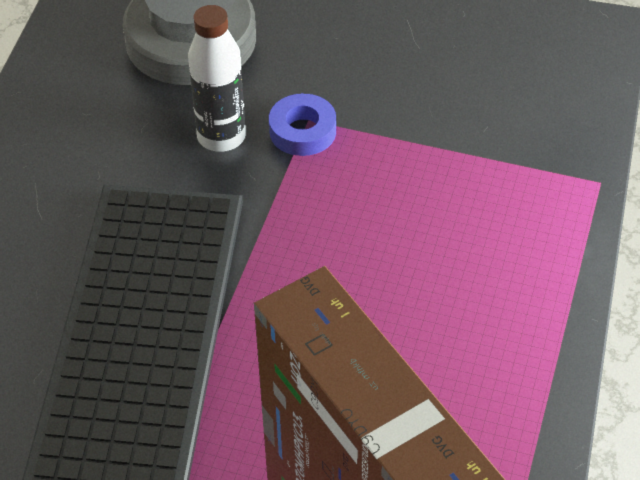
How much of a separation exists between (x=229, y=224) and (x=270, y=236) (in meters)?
0.039

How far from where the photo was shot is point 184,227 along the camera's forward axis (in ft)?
4.333

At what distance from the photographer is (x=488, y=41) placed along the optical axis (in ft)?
4.898

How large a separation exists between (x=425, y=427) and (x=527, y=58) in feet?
2.253

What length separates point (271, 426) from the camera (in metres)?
1.030

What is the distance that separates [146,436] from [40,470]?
87 mm

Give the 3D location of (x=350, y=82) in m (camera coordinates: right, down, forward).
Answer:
(0.030, -0.157, 1.458)

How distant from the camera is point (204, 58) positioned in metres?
1.314

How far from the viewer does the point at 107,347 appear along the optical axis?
48.61 inches

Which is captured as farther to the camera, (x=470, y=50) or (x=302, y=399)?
(x=470, y=50)

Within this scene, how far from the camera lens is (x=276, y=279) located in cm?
130.0

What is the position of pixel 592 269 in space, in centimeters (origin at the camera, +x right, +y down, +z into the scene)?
(24.3, 2.6, 130.5)

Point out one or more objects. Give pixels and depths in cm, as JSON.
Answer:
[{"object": "bottle", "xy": [216, 81], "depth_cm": 132.8}]

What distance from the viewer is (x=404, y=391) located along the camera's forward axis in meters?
0.890

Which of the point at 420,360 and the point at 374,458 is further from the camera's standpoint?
the point at 420,360

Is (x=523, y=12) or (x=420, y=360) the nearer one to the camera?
(x=420, y=360)

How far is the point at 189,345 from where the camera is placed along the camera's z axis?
1.235 metres

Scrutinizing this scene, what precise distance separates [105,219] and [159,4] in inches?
8.39
